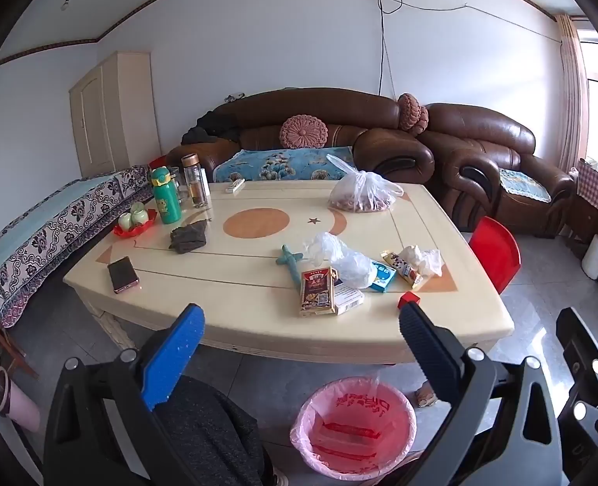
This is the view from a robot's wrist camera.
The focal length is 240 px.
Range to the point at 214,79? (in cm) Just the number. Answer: 194.0
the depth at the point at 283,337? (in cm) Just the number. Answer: 39.4
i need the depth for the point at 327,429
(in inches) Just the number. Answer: 22.3
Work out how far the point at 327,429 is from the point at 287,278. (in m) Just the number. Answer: 0.510
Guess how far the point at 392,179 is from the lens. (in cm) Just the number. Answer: 133.8
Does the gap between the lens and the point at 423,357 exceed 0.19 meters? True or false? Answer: false
